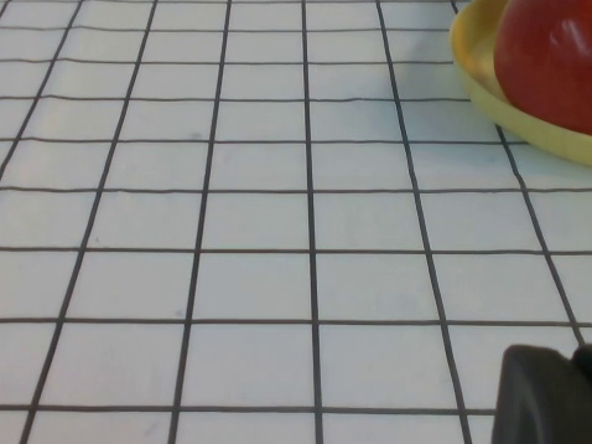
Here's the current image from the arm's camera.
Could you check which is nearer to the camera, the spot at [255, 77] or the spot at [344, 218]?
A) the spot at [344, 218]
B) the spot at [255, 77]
A) the spot at [344, 218]
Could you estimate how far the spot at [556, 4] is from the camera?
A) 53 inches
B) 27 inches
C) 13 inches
C) 13 inches
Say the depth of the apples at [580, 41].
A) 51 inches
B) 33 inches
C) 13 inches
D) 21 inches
C) 13 inches
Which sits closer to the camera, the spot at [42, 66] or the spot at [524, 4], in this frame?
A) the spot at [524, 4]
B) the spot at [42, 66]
A) the spot at [524, 4]
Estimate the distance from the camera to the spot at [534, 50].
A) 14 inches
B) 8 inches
A) 14 inches
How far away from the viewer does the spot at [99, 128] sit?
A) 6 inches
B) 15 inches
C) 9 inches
B) 15 inches
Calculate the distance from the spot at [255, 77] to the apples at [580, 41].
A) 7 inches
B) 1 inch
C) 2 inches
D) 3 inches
A) 7 inches
